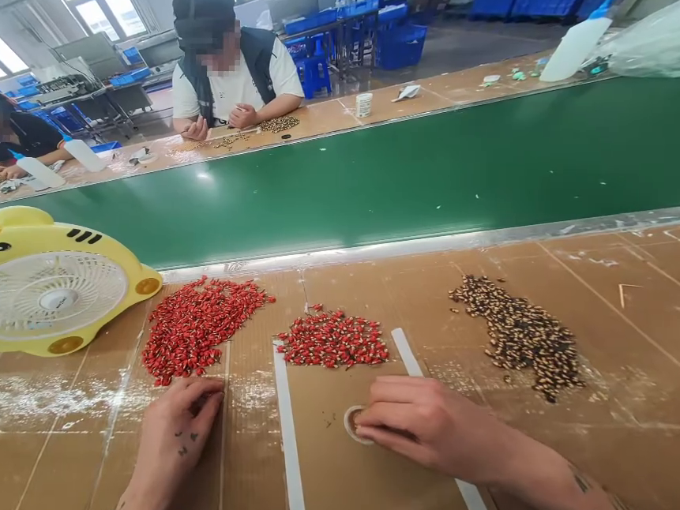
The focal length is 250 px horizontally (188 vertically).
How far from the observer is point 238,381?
1.093 ft

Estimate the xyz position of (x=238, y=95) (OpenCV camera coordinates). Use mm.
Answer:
(-416, -899, 924)

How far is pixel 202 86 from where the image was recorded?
0.834m

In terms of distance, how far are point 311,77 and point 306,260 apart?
11.784 ft

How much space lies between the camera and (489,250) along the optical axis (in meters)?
0.498

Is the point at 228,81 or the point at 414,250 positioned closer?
the point at 414,250

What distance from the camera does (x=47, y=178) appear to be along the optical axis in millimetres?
677

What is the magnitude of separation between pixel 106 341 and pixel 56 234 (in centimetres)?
27.8

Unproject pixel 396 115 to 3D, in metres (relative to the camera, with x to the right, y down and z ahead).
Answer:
(0.175, -0.608, 0.875)

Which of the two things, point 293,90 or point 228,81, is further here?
point 293,90

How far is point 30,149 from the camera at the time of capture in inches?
33.93

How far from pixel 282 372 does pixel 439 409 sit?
188mm

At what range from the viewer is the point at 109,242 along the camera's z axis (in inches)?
11.31

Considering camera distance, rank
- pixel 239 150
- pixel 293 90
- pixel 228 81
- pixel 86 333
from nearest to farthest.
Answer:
pixel 86 333
pixel 239 150
pixel 228 81
pixel 293 90

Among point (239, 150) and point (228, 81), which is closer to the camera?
point (239, 150)

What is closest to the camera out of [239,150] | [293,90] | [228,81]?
[239,150]

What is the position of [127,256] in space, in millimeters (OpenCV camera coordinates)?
(-338, 7, 320)

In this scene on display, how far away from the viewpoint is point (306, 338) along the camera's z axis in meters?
0.370

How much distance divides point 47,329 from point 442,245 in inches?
26.18

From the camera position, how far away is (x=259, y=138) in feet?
2.738

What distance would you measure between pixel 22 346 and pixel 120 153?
1148 mm

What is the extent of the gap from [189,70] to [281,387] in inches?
52.45

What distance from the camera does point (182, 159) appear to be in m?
0.789
